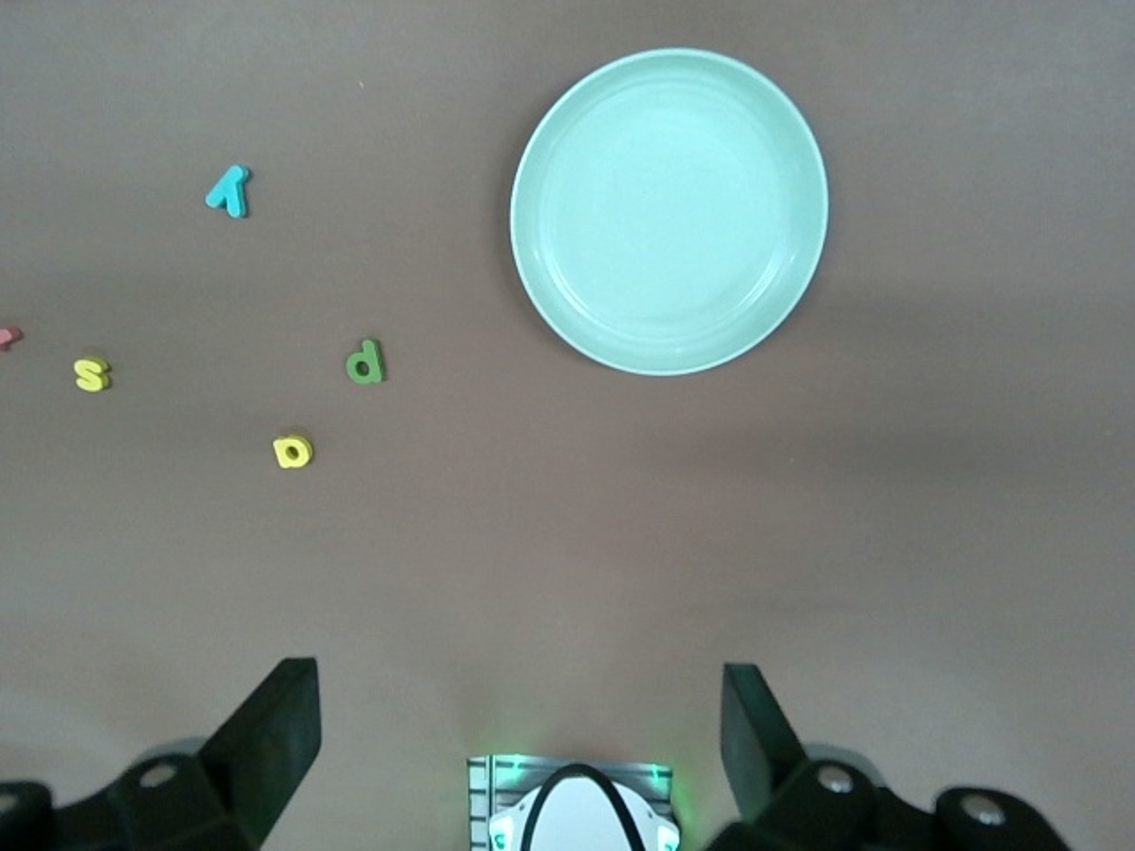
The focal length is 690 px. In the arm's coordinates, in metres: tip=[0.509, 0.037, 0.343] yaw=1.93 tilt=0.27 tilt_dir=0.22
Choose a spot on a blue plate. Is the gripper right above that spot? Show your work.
Blue plate: pixel (671, 187)
Spot straight below the gripper: (568, 339)
Gap right in the image ~ 0.067 m
Gap up in the image ~ 0.096 m
Image right, in the arm's axes = (cos(yaw), sin(yaw)) = (cos(1.93), sin(1.93)) = (-0.352, 0.936)
Image up, in the arm's axes = (-sin(yaw), cos(yaw)) = (-0.936, -0.352)
Move = gap right * image right + gap up * image up = 0.067 * (-0.352, 0.936) + 0.096 * (-0.936, -0.352) = (-0.113, 0.029) m
New position = tip + move = (0.509, 0.037) + (-0.113, 0.029) = (0.396, 0.066) m
Length of the move = sqrt((-0.113)**2 + 0.029**2) = 0.117 m
Lined up (within 0.02 m)? 0.117 >= 0.02, so no
